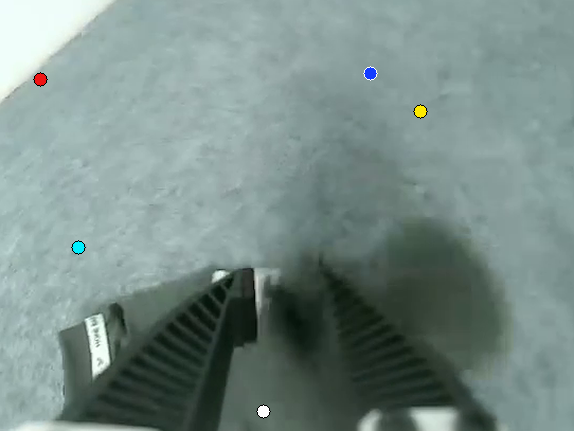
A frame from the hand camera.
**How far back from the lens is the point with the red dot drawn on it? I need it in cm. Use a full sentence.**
The estimated depth of the point with the red dot drawn on it from the camera is 39.1 cm.

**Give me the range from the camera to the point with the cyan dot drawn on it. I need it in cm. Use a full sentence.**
The camera is separated from the point with the cyan dot drawn on it by 33.9 cm.

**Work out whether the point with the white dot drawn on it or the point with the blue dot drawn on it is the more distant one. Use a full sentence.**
Comparing the point with the blue dot drawn on it and the point with the white dot drawn on it, the more distant object is the point with the blue dot drawn on it.

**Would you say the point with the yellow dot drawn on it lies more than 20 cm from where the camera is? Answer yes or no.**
yes

